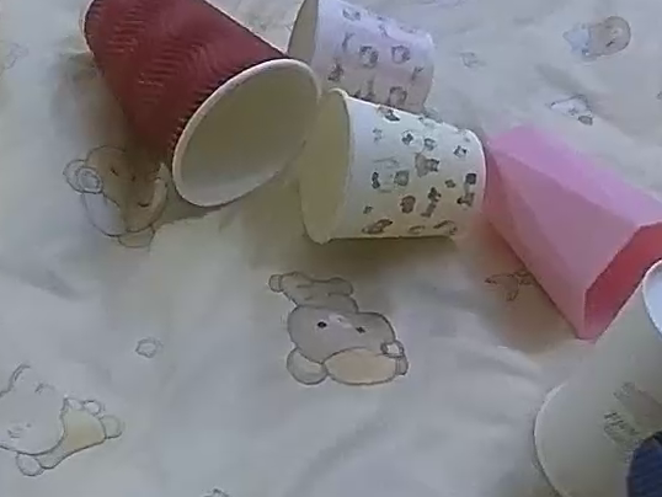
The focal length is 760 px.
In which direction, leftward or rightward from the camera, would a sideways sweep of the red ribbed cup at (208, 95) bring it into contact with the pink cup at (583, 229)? Rightward
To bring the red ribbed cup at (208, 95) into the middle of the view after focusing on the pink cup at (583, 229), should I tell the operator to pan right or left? Left
